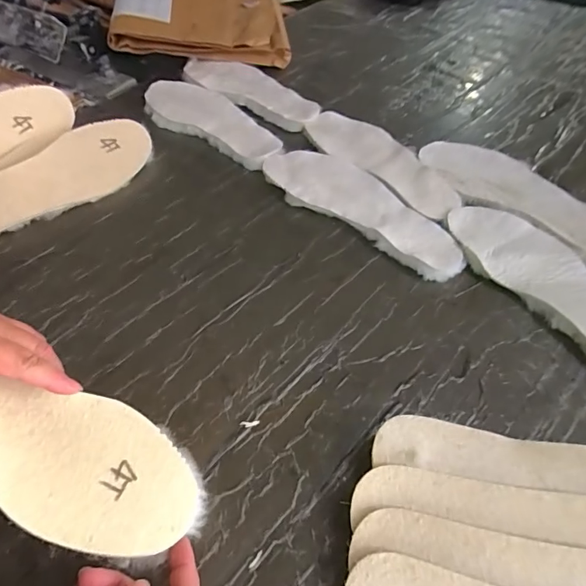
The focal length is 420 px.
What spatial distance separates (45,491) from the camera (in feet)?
0.907

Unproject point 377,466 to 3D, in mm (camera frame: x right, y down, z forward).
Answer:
(61, 123, 302)

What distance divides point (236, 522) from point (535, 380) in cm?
27.8

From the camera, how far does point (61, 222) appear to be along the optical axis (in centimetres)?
52.2

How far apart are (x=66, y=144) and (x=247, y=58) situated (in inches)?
13.75

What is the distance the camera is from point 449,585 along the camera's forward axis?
10.02 inches

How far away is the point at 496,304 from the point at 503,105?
0.389m

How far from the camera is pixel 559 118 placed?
0.623 m

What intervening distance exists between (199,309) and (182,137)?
320 mm

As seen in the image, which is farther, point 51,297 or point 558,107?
point 558,107

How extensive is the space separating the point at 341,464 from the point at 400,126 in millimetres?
491

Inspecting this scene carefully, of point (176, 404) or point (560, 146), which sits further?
point (560, 146)

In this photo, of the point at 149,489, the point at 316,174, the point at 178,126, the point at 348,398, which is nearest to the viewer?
the point at 149,489

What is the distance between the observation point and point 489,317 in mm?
415

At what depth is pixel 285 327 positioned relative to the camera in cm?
41.5

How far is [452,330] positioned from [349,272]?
0.121 m

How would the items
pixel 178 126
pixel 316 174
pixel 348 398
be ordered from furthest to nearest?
pixel 178 126 > pixel 316 174 > pixel 348 398

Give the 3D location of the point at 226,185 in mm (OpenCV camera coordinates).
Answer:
(-86, -140, 552)

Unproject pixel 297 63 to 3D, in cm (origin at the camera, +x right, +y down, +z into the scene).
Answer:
(0.8, -40.7, 75.0)

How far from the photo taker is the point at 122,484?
290mm

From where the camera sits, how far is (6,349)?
0.283 m

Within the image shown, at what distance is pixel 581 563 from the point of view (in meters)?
0.255

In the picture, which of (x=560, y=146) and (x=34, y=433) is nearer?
(x=34, y=433)
